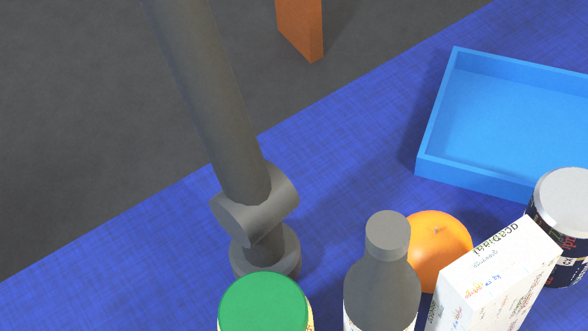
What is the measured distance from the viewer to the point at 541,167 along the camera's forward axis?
0.740m

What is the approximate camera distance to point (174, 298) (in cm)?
68.4

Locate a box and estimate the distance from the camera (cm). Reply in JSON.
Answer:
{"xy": [494, 281], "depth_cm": 50.0}

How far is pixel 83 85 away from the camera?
73.71 inches

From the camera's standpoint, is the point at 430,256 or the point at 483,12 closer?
the point at 430,256

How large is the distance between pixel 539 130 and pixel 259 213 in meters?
0.370

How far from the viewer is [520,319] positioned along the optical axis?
0.613 m

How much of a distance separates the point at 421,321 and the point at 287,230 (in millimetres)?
156

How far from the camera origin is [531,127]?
0.771m

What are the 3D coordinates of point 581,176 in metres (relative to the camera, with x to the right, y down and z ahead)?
(0.255, 0.010, 0.606)

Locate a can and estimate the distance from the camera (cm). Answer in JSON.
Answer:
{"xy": [564, 220], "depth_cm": 58.2}

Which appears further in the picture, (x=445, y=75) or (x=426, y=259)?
(x=445, y=75)

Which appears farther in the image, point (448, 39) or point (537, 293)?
point (448, 39)

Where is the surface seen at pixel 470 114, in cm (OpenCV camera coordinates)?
(20.4, -5.9, 78.6)

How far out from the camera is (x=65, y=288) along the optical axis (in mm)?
697

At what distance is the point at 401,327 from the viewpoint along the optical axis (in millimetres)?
524

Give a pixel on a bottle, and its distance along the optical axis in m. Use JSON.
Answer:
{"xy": [382, 279], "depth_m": 0.479}

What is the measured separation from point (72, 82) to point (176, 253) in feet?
4.286

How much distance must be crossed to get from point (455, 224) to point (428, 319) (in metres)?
0.099

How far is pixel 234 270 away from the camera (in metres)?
0.662
